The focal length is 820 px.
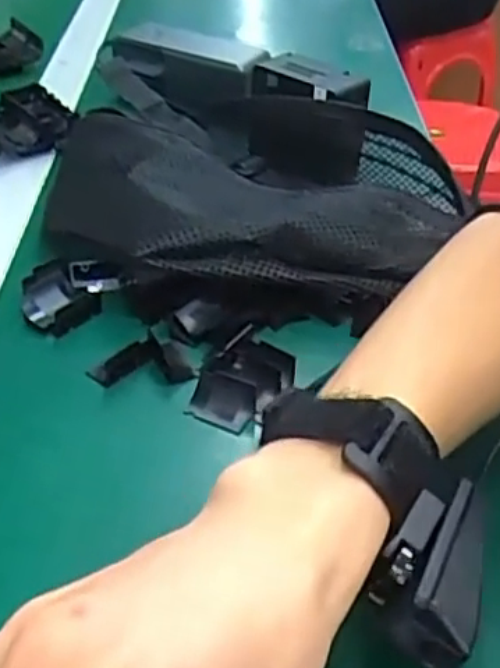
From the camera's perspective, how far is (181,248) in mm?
442

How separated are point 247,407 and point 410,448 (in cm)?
13.8

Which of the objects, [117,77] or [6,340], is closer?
[6,340]

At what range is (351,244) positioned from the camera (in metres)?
0.459

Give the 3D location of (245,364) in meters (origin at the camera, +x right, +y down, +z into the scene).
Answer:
(-0.002, 0.015, 0.416)

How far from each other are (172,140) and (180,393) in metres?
0.187

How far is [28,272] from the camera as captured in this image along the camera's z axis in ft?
1.570

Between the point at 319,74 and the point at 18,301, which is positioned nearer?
the point at 18,301

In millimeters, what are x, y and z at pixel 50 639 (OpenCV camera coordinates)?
(-48, 73, 202)

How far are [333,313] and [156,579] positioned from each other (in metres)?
0.266

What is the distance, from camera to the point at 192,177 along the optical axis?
0.486 metres

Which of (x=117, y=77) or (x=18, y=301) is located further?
(x=117, y=77)

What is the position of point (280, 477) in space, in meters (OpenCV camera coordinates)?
(0.010, 0.046, 0.267)

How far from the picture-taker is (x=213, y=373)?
1.347ft

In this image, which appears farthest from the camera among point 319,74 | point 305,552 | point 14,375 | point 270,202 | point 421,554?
point 319,74

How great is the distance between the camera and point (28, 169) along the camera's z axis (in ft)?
2.003

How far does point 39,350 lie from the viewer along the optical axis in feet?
1.463

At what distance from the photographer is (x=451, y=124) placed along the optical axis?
1.318 meters

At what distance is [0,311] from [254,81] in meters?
0.255

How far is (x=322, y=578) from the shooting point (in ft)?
0.789

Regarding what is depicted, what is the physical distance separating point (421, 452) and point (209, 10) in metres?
0.932

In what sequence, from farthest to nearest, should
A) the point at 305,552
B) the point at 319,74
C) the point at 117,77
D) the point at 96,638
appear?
the point at 117,77 > the point at 319,74 > the point at 305,552 > the point at 96,638

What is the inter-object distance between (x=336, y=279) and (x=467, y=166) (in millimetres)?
850
